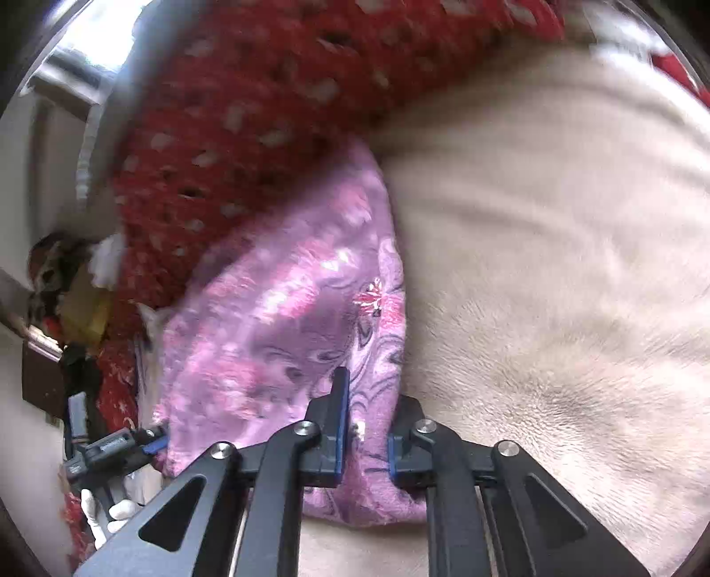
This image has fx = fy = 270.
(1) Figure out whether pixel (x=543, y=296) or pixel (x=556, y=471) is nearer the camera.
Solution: pixel (x=556, y=471)
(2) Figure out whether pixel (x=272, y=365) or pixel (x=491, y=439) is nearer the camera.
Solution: pixel (x=491, y=439)
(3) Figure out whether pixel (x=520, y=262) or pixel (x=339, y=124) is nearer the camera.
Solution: pixel (x=520, y=262)
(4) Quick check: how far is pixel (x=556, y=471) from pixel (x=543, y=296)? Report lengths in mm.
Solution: 75
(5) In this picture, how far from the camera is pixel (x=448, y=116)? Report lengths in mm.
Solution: 190
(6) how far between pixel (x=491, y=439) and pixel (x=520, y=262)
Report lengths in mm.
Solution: 82
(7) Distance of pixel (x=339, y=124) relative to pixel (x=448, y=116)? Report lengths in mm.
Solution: 155
